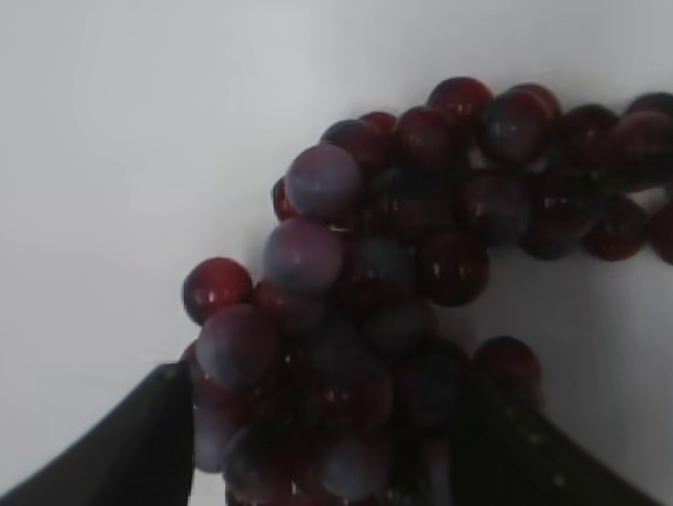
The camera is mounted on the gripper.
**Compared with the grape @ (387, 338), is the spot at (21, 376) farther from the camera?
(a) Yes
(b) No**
a

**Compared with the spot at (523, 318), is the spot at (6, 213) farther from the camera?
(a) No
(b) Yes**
b

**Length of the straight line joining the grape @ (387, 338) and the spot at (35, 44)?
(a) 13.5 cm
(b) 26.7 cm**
a

